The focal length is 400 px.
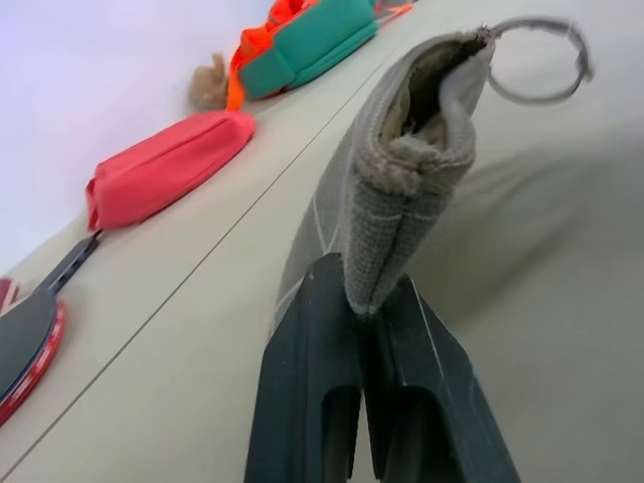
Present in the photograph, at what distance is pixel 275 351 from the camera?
63 mm

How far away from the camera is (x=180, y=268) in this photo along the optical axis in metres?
0.301

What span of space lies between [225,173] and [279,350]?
1.272 feet

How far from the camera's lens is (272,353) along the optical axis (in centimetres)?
6.3

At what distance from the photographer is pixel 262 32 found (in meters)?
0.543

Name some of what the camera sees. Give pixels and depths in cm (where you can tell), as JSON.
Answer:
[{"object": "loop strap", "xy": [533, 60]}, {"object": "grey plaid pouch", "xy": [403, 192], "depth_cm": 5.6}]

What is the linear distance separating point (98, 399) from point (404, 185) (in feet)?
0.789

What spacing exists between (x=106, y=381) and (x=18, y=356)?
0.097 m

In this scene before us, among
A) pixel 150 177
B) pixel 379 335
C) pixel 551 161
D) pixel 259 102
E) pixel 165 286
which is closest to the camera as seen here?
pixel 379 335

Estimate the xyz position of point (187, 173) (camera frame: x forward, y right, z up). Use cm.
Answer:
(44.1, -14.7, 7.7)

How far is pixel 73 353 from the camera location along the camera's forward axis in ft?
0.907

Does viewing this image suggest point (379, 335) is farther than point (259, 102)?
No

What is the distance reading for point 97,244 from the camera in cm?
44.1

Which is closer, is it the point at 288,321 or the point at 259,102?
the point at 288,321

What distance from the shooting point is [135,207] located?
17.18 inches

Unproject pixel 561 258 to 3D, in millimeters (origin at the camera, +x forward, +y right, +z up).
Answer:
(151, 93, -6)

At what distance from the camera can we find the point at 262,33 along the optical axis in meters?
0.542

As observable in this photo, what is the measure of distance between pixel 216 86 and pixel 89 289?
0.424 meters
